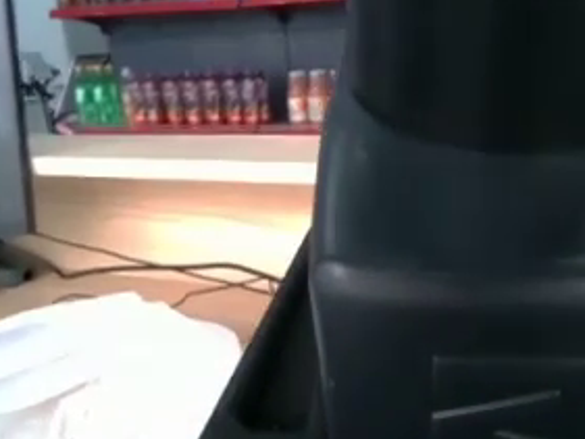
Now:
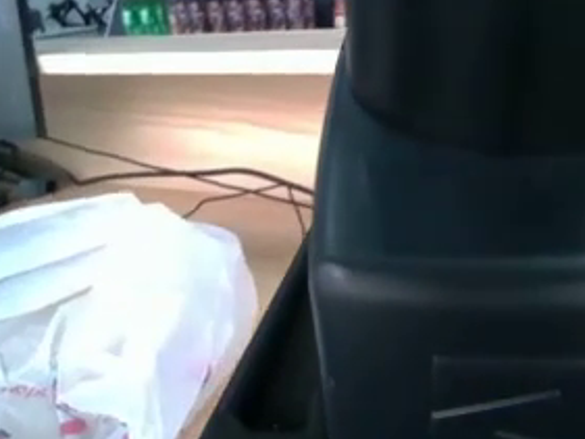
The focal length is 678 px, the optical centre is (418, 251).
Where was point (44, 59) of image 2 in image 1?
[39, 161]
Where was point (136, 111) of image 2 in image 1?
[118, 205]
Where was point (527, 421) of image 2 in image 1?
on the gripper
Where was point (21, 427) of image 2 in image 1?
out of view
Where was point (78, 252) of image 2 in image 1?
[80, 349]
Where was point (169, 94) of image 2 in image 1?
[153, 191]
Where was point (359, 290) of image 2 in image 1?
on the gripper
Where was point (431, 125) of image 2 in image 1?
on the gripper
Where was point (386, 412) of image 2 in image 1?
on the gripper
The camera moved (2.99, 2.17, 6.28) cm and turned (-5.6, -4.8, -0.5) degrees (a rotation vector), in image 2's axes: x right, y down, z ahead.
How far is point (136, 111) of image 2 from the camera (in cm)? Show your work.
Match in image 1: (118, 205)
Lens distortion: small
With the camera's turn undone = (118, 205) rotated by (5.6, 4.8, 0.5) degrees = (181, 138)
Shift in x = 181 − 136 = 45 px
Pixels from centre = 181 − 418 = -237 px
Depth = (focal length × move right − pixels from centre × move ahead) ÷ shift = (678 × 2.99 − (-237) × 6.28) ÷ 45 = (2027.22 − (-1488.36)) ÷ 45 = 3515.58 ÷ 45 = 78.1 cm
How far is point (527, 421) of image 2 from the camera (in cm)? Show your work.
Match in image 1: it moves with the camera, so can't triangulate
Estimated depth ≈ 6.4 cm
